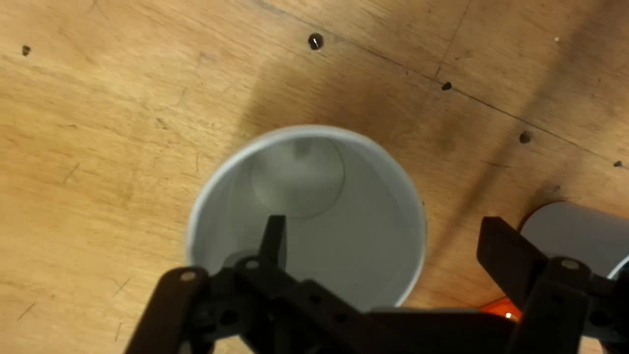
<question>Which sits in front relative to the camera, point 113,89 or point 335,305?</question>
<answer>Point 335,305</answer>
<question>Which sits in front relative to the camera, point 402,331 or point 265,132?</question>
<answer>Point 402,331</answer>
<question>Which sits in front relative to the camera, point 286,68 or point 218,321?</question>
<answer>Point 218,321</answer>
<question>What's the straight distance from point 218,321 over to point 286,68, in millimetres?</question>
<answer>157 millimeters</answer>
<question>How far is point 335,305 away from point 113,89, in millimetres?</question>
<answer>198 millimeters</answer>
